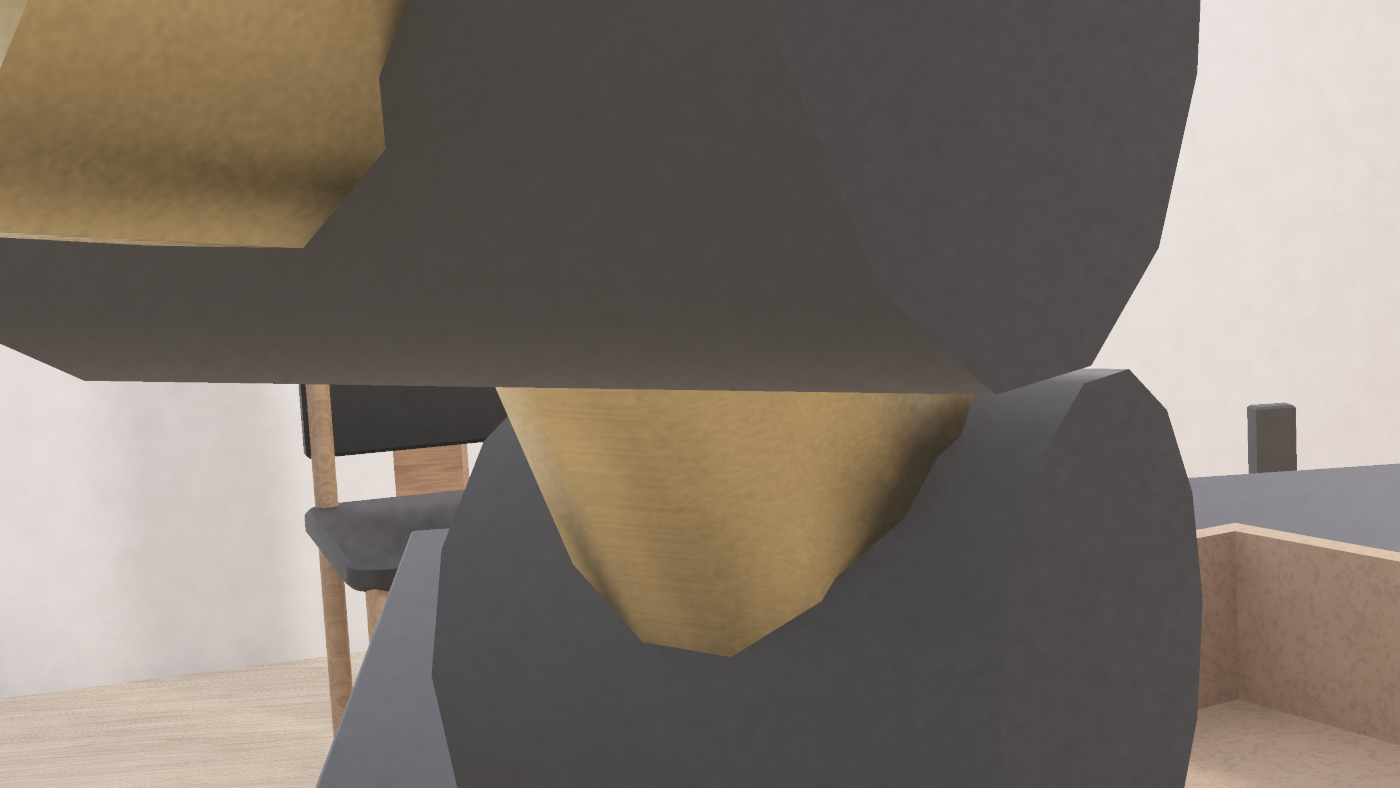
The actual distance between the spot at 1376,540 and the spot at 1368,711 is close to 39.9 cm.
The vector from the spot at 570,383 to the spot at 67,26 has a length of 6.7 cm.
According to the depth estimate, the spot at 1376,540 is 112.0 cm from the camera.
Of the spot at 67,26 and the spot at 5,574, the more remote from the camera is the spot at 5,574.
